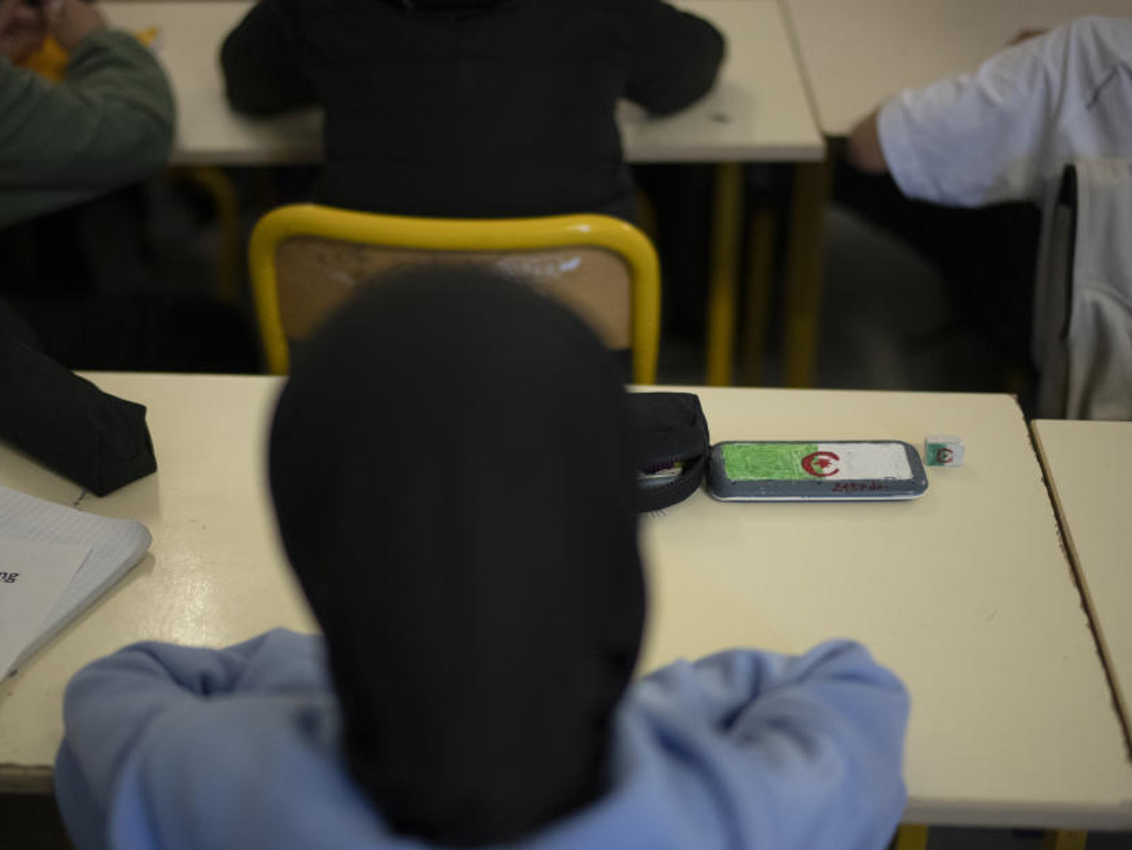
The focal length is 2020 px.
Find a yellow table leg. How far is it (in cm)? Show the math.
Pixel: (806, 272)
Endpoints: (798, 385), (811, 164)
Apparent size = sqrt((811 - 798)^2 + (385 - 164)^2) = 221 px
True size: about 28.3 cm
Distance from the camera = focal length * true size / apparent size = 2020 * 28.3 / 221 = 258.7 cm
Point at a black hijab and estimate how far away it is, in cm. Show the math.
Pixel: (464, 548)
Endpoints: (431, 272), (497, 842)
Apparent size = sqrt((497 - 431)^2 + (842 - 272)^2) = 574 px
True size: about 31.4 cm
Distance from the camera = focal length * true size / apparent size = 2020 * 31.4 / 574 = 110.5 cm
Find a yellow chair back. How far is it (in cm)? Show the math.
Pixel: (512, 248)
Endpoints: (251, 259), (658, 276)
Apparent size = sqrt((658 - 251)^2 + (276 - 259)^2) = 407 px
True size: about 38.1 cm
Distance from the camera = focal length * true size / apparent size = 2020 * 38.1 / 407 = 189.1 cm
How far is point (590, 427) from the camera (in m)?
1.11
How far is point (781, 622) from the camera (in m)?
1.50
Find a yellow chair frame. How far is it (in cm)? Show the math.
Pixel: (460, 245)
Endpoints: (251, 248), (658, 270)
Apparent size = sqrt((658 - 251)^2 + (270 - 248)^2) = 408 px
True size: about 37.5 cm
Distance from the camera = focal length * true size / apparent size = 2020 * 37.5 / 408 = 185.7 cm
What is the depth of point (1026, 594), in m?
1.51
